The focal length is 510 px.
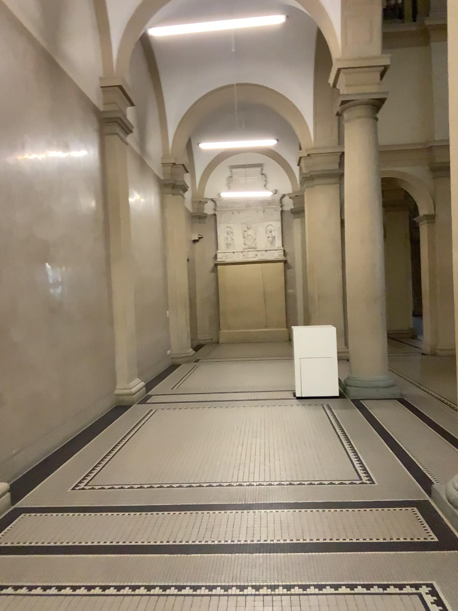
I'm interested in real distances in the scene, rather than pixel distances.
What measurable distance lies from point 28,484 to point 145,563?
5.61ft

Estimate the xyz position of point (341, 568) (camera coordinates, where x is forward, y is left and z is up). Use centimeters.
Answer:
(273, -60, -142)

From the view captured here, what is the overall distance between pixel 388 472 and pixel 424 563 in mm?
1307

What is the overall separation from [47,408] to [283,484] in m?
2.40

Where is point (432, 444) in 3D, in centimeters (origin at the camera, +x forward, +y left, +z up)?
(462, -183, -127)

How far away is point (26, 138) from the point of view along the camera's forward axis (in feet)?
15.7

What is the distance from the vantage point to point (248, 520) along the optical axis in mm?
3346

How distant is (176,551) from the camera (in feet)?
9.81

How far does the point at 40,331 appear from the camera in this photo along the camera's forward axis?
16.1 feet

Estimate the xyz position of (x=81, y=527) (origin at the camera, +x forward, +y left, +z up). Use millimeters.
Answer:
(3367, 984, -1479)

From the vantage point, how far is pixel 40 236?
495 centimetres

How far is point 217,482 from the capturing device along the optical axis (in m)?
4.05

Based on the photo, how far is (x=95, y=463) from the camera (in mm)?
4582

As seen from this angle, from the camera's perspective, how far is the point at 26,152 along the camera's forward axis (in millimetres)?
4781

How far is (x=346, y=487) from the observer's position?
12.5 feet
